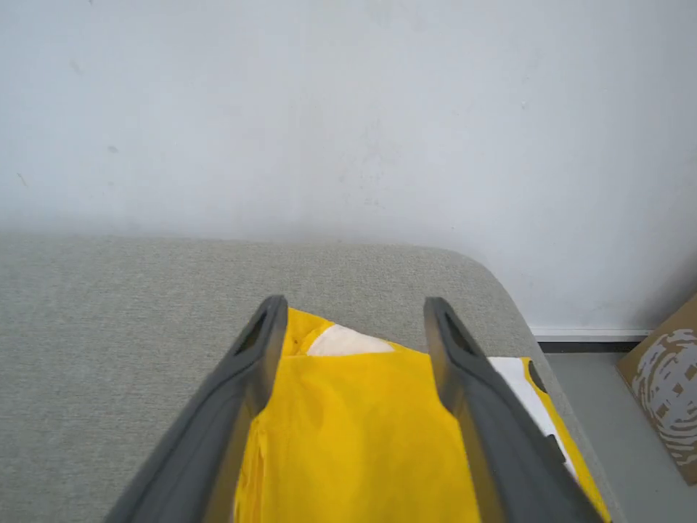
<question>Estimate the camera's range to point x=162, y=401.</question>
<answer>0.236 m</answer>
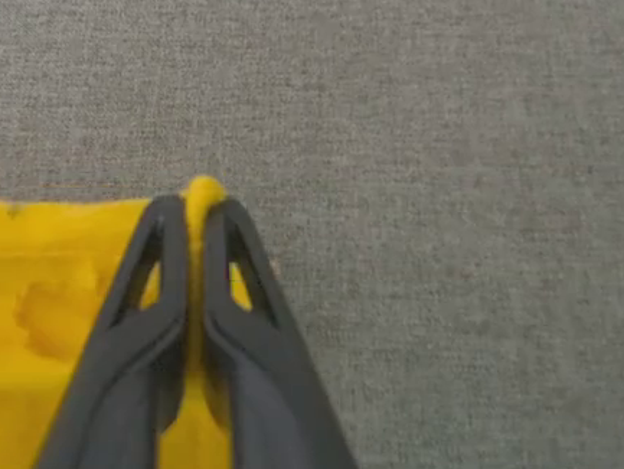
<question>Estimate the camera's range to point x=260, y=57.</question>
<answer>0.196 m</answer>
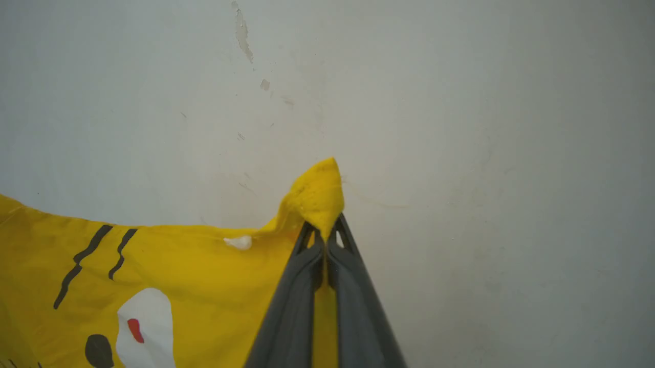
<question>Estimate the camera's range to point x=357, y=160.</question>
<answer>0.406 m</answer>
